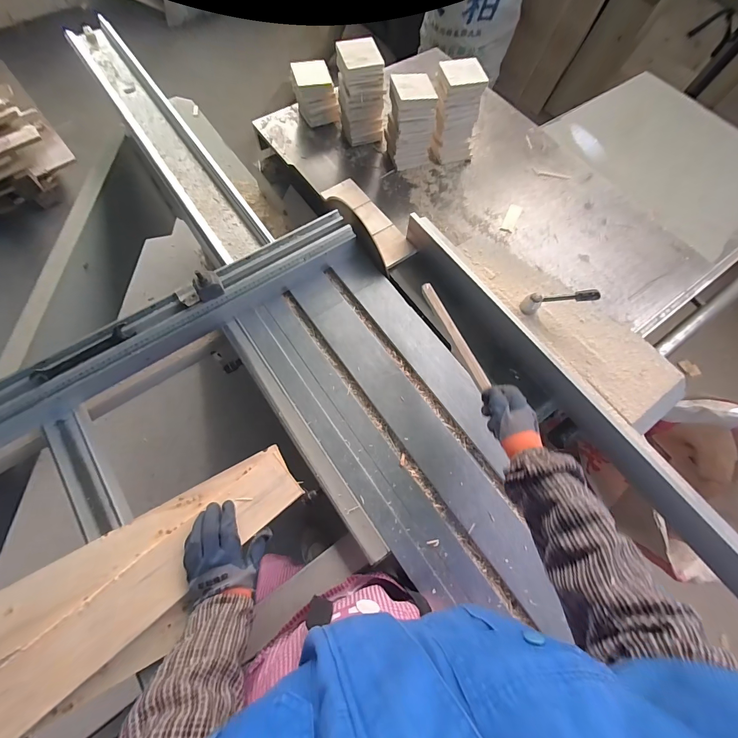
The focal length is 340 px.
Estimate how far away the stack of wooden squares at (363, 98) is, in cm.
85.9
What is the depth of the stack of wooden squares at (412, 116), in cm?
83.4
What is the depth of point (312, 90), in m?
0.867
